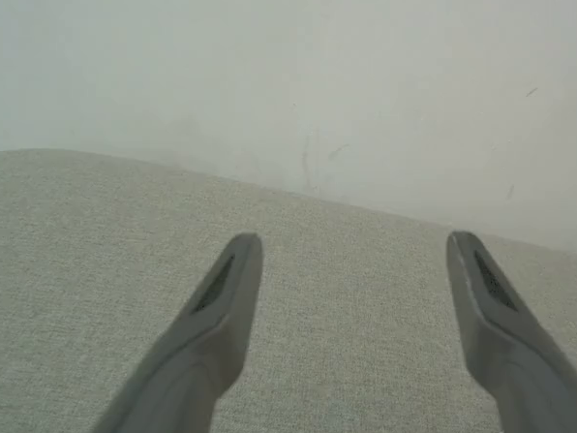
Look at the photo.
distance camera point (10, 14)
~54.1 centimetres.
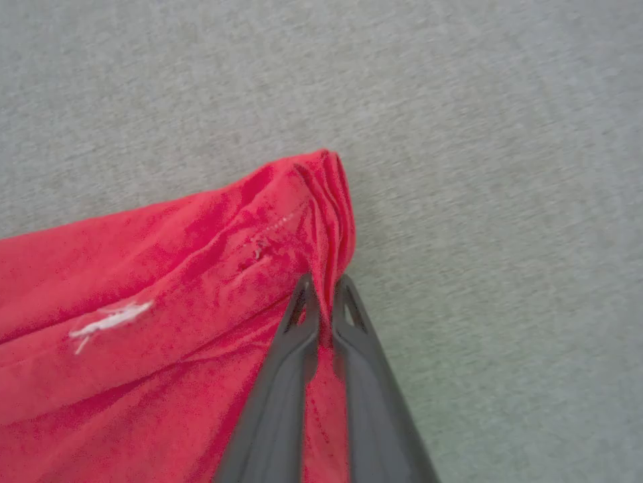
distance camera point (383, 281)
~11.7 centimetres.
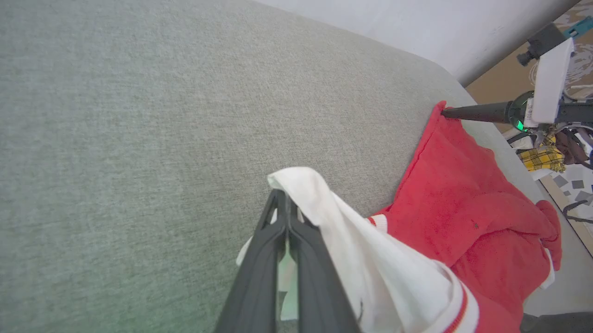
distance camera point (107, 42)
~14.8 centimetres.
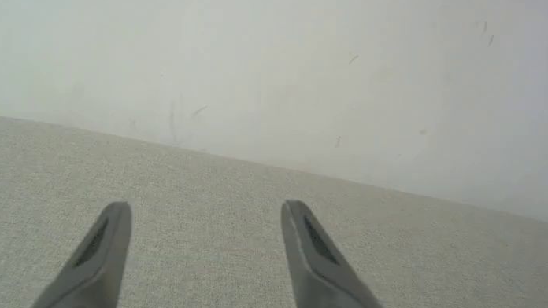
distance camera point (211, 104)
~57.9 centimetres.
